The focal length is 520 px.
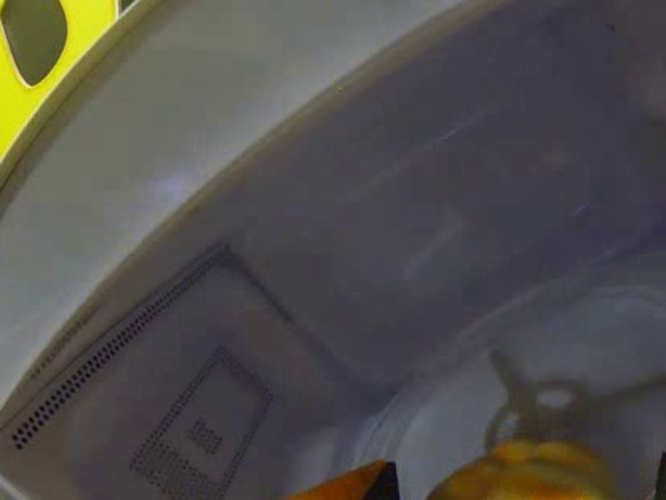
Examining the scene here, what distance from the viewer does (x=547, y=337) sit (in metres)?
0.26

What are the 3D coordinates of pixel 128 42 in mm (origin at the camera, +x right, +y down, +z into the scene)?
(-42, -42, 85)

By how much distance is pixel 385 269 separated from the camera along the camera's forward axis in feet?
1.07

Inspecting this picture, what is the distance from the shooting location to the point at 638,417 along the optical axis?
175 mm

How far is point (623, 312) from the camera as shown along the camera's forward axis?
22.9 cm

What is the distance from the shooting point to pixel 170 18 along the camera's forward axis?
8.1 cm

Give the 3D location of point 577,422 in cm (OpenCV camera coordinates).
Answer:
(10.2, 8.9, 20.1)

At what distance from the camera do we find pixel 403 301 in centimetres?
33.5

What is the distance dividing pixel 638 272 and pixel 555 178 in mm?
78

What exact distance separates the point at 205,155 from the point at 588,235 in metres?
0.26

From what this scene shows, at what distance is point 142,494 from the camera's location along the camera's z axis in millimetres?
223

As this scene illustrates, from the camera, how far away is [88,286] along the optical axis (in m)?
0.11
